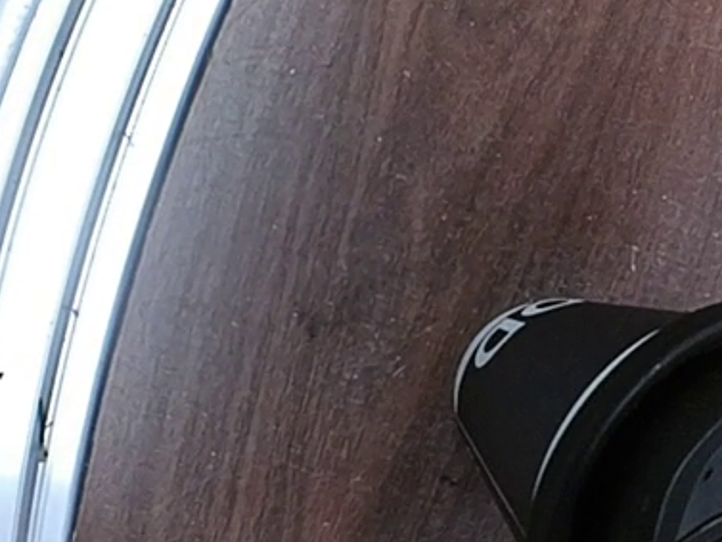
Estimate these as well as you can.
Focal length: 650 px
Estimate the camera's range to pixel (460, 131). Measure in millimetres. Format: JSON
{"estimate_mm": 204}
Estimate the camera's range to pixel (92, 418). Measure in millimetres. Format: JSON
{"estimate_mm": 196}
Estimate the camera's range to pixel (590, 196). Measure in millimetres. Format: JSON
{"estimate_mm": 212}
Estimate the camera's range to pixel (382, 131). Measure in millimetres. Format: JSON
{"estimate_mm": 201}
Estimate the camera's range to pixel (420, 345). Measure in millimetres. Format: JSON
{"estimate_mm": 209}
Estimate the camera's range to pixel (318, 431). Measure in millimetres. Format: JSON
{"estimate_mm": 207}
